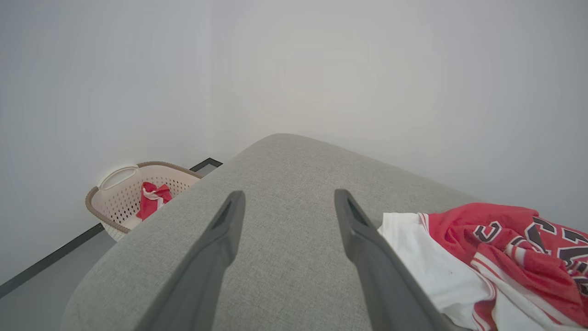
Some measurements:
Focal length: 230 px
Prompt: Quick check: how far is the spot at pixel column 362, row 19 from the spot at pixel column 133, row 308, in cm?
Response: 64.6 centimeters

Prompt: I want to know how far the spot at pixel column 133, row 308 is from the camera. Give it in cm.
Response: 19.9 centimeters

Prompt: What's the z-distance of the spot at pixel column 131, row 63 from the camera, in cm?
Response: 53.7 centimeters

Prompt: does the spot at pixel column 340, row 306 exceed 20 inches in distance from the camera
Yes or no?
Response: no

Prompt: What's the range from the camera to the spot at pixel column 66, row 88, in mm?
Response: 437 millimeters

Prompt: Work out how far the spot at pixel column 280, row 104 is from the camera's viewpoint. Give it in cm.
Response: 70.3 centimeters

